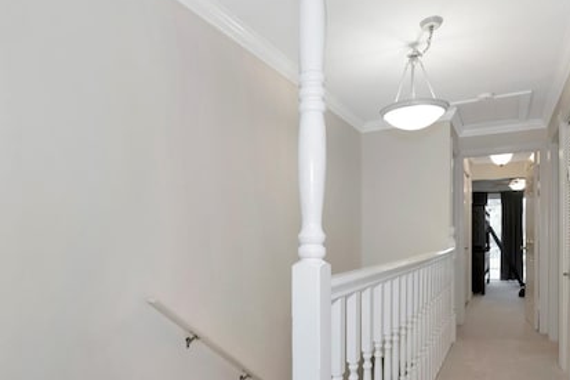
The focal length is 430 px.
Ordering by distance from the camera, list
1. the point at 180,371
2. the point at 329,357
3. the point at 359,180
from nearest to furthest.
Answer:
the point at 329,357
the point at 180,371
the point at 359,180

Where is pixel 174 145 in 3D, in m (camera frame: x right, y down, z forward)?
(-0.56, -0.22, 2.18)

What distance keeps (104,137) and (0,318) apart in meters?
0.81

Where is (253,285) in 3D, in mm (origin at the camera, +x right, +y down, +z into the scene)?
(-211, 629, 2754)

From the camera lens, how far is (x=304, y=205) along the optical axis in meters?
1.29

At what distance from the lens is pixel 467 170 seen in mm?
7043

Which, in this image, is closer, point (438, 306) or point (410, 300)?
point (410, 300)

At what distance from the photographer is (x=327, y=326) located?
4.15ft

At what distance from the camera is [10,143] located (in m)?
1.44

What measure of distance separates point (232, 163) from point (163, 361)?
1.23 meters

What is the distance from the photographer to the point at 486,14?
268 cm

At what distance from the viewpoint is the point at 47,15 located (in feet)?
5.29

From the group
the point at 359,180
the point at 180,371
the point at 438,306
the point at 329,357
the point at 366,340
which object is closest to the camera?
the point at 329,357

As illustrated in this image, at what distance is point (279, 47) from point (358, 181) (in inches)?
89.7

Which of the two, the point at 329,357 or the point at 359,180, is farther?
the point at 359,180

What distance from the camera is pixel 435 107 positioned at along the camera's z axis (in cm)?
296

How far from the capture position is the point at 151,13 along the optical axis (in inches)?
83.3

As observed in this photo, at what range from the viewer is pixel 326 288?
1.24 meters

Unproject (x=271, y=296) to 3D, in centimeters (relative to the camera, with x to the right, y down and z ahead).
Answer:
(-10, 75, 296)

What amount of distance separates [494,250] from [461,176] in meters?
7.07

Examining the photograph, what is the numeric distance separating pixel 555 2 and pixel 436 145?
2271 mm

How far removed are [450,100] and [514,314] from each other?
3541mm

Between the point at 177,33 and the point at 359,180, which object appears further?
the point at 359,180
